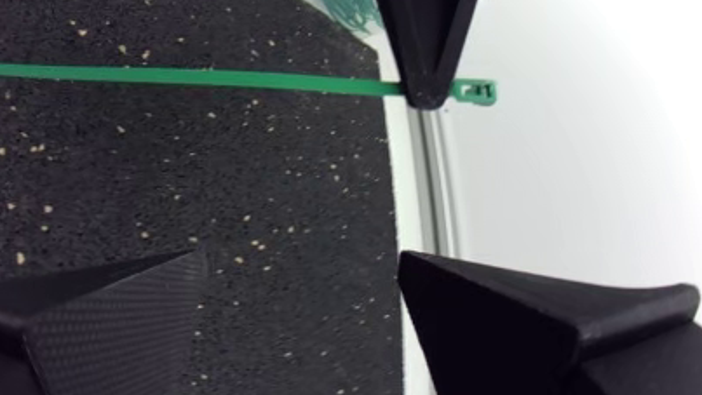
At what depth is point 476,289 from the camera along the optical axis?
7.3 cm

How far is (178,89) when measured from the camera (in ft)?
0.84

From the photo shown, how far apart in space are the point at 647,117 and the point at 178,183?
50.5cm

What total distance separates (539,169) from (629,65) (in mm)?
190

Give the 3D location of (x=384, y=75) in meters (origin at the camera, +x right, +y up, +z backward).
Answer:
(0.049, 0.171, -0.539)

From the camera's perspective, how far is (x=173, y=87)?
25.2cm

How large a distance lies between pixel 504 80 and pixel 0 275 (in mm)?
588

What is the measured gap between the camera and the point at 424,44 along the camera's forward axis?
11.4 cm

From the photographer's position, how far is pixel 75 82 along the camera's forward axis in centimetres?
19.3

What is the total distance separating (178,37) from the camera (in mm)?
261

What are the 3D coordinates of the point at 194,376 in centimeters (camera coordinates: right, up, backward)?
(-9.5, -11.6, -21.8)

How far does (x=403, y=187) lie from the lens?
19.56 inches

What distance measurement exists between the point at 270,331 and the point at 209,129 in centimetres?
15.5

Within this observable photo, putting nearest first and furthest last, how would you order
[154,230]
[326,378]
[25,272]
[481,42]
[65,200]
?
[25,272]
[65,200]
[154,230]
[326,378]
[481,42]

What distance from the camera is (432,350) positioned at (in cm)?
8.9

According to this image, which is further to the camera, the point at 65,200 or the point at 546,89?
the point at 546,89

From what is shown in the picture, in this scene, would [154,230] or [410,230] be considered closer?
[154,230]

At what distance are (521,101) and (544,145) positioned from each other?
0.235 ft

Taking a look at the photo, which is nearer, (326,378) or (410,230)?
(326,378)

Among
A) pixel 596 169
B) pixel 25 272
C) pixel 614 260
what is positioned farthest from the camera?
pixel 596 169

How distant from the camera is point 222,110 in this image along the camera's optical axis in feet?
0.93

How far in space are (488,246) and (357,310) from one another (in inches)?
8.93

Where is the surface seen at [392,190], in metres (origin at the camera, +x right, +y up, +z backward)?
(0.048, 0.008, -0.451)
